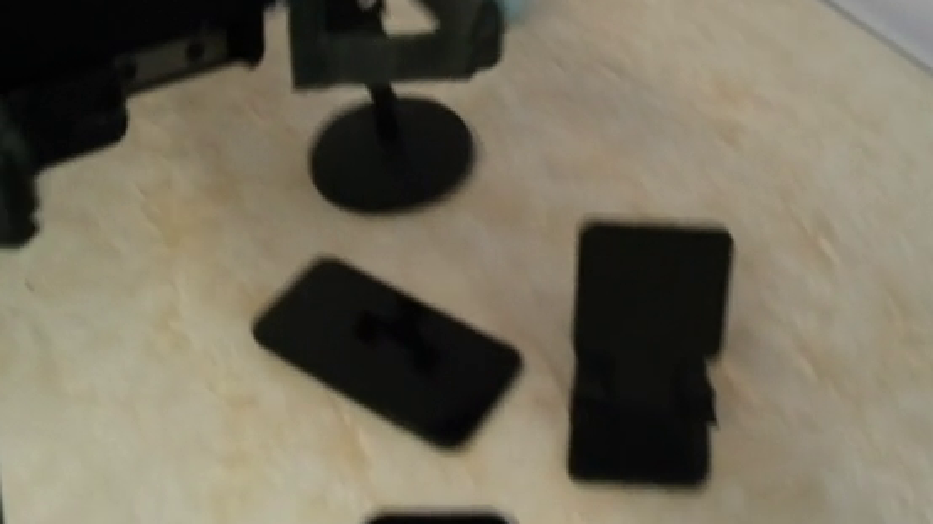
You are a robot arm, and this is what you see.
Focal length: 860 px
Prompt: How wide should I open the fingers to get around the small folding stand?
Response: 64 mm

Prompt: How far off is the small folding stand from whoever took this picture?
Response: 388 mm

